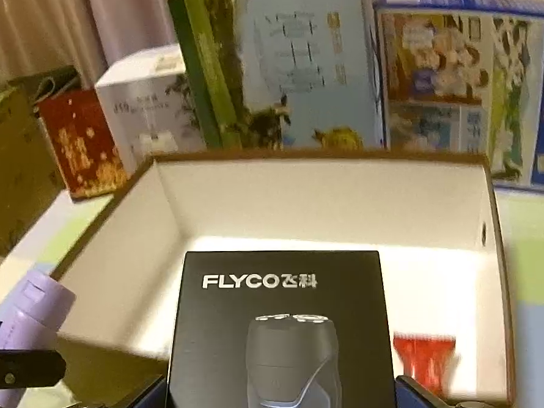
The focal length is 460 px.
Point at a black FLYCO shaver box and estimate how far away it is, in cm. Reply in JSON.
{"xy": [282, 405], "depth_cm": 12.9}
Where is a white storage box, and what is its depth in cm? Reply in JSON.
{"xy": [428, 212], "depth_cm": 42.3}
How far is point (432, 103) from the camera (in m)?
0.475
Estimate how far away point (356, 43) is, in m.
0.416
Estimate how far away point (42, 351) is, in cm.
19.2
